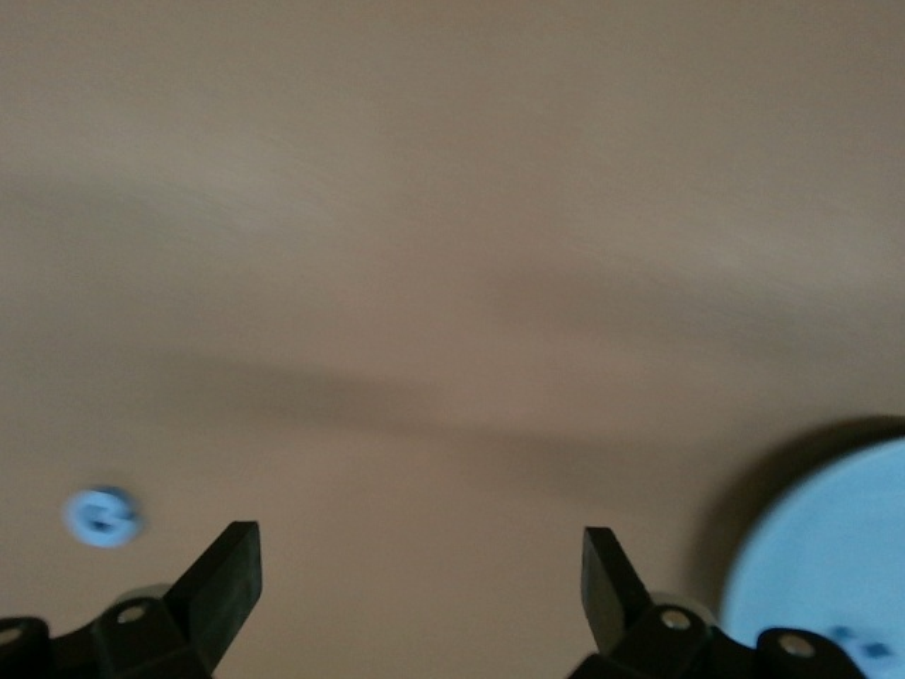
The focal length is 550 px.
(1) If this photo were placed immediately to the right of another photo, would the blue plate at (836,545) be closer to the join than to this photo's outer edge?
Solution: no
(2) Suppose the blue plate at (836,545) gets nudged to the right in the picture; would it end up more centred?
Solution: no
